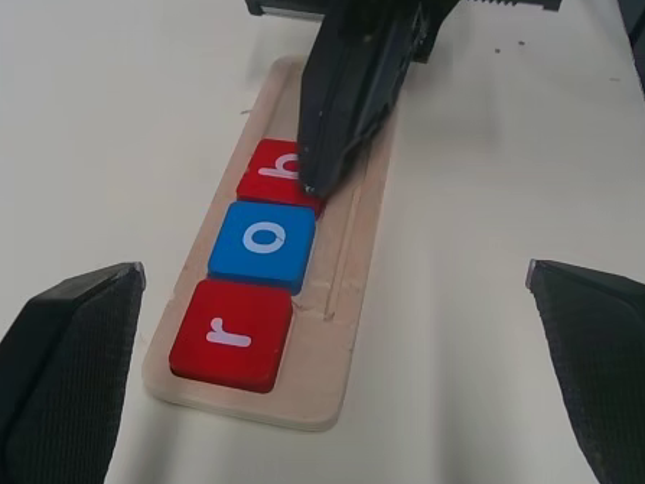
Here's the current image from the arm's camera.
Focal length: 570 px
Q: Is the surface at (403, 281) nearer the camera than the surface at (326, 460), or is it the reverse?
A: the surface at (326, 460)
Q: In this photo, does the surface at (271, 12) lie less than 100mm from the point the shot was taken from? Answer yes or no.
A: no
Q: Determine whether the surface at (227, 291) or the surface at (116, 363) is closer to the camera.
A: the surface at (116, 363)
